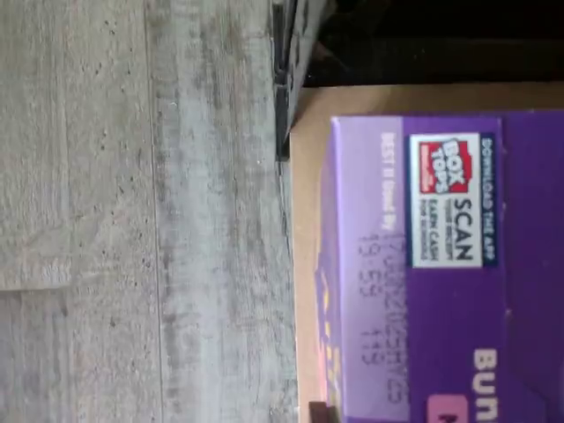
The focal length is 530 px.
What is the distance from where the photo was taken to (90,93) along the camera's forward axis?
1.194ft

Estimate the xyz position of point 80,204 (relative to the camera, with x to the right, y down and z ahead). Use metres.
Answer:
(-0.141, -0.012, 0.361)

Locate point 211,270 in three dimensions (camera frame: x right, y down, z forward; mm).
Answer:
(-54, 34, 367)

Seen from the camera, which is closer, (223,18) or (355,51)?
(355,51)

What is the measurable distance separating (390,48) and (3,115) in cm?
26.5

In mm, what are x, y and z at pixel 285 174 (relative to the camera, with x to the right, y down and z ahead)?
(-3, -33, 373)

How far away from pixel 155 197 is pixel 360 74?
164 mm

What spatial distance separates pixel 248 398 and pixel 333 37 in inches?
9.63

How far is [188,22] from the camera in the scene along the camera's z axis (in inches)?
14.60

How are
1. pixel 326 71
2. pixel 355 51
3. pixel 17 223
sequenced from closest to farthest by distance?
pixel 355 51
pixel 326 71
pixel 17 223

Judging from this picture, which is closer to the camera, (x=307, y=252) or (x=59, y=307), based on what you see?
(x=307, y=252)

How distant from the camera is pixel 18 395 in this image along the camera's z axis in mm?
354

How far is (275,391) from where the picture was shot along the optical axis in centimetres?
36.8

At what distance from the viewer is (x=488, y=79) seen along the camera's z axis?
0.30 meters

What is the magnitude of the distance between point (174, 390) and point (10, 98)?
22.6 centimetres

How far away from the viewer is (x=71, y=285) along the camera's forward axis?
0.36m

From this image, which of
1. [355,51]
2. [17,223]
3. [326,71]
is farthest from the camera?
[17,223]

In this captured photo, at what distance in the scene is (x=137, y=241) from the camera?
1.192 feet

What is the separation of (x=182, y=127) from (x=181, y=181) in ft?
0.12

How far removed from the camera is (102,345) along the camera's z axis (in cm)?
35.9

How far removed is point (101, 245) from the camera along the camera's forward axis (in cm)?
36.1

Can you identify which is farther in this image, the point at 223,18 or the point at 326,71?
the point at 223,18

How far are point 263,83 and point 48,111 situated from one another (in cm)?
14.7
